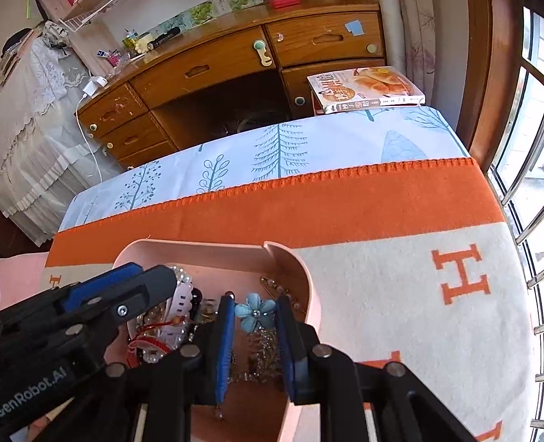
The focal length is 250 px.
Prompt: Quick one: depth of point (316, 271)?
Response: 18.4 centimeters.

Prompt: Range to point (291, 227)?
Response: 21.1 centimeters.

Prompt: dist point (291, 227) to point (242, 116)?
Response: 105.1 centimeters.

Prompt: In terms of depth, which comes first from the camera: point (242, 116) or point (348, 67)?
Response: Point (348, 67).

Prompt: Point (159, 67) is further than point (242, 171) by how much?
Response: 36.6 centimeters.

